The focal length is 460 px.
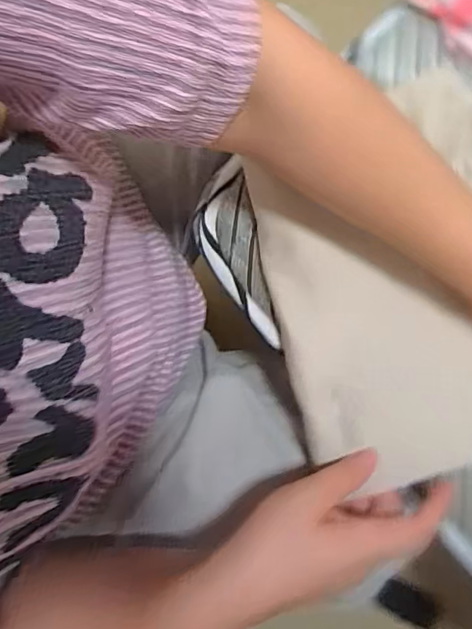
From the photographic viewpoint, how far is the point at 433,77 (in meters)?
0.349

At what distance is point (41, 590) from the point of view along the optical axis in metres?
0.381

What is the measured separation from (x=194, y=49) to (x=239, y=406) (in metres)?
0.322

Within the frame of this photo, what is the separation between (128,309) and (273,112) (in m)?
0.201

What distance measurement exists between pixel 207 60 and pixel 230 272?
0.711 ft

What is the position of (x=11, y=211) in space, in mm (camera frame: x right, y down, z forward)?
(-104, -56, 253)

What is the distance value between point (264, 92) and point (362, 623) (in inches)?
48.95

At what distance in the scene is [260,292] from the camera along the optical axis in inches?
15.95

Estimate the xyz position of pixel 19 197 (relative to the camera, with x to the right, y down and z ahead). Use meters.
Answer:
(-0.103, -0.064, 0.258)

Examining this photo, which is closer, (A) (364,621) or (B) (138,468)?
(B) (138,468)

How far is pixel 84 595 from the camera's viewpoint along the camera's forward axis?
0.370 metres

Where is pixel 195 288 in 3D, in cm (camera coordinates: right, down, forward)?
(-3.5, -3.5, 51.1)

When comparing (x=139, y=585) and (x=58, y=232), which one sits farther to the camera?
(x=139, y=585)

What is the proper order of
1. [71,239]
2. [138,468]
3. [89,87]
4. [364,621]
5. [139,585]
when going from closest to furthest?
[89,87] → [71,239] → [139,585] → [138,468] → [364,621]

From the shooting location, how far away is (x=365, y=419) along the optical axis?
0.363 metres

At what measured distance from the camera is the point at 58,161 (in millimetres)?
294

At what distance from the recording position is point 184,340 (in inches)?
19.13

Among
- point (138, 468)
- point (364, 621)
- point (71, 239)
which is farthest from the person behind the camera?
point (364, 621)

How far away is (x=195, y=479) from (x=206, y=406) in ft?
0.197

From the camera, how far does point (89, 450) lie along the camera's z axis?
32.1 cm

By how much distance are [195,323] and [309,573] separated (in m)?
0.260

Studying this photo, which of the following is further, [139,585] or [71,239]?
[139,585]

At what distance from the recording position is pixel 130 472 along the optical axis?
0.456m
